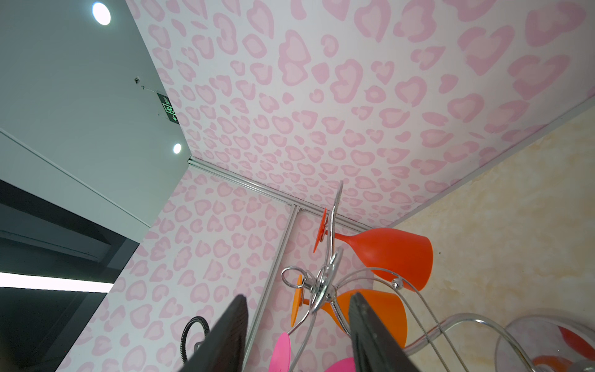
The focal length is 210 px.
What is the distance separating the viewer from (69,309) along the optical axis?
233.8 cm

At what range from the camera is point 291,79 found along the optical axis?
1.704 feet

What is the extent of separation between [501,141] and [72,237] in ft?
11.040

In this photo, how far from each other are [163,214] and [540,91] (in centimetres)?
117.5

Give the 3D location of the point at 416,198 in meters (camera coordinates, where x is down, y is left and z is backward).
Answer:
(0.034, -0.403, -0.691)

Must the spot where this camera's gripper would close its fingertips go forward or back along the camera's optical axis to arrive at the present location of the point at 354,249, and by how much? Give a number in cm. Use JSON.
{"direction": "forward", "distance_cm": 24.8}

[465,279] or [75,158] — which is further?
[75,158]

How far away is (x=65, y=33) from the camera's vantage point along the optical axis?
127.8 cm

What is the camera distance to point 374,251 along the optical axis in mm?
319

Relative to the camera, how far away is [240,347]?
0.085 metres

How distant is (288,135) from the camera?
0.681 meters

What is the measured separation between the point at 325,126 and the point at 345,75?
152mm

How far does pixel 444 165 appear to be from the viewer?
21.67 inches

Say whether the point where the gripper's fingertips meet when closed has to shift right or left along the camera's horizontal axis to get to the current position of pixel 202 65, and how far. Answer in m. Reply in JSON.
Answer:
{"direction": "left", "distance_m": 0.261}

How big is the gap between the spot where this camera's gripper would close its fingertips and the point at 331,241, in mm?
143

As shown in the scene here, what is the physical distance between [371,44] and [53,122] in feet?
6.505

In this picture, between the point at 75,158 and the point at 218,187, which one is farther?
the point at 75,158

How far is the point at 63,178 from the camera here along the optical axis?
4.990 ft

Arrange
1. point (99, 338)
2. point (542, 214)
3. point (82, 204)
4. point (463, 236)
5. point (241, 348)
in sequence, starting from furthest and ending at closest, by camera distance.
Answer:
1. point (82, 204)
2. point (99, 338)
3. point (463, 236)
4. point (542, 214)
5. point (241, 348)

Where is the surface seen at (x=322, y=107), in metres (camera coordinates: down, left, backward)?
(-0.196, -0.071, -0.549)

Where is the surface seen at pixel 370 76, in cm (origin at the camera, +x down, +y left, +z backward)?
(-22.1, -15.9, -44.3)

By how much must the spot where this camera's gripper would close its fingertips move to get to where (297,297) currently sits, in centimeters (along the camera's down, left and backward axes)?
(11.5, -0.3, -24.0)

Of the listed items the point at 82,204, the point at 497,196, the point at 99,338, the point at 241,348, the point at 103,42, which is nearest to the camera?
the point at 241,348

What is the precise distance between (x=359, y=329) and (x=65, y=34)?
82.43 inches

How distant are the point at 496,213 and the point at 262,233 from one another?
2.512 feet

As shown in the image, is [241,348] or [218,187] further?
[218,187]

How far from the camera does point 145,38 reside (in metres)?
0.577
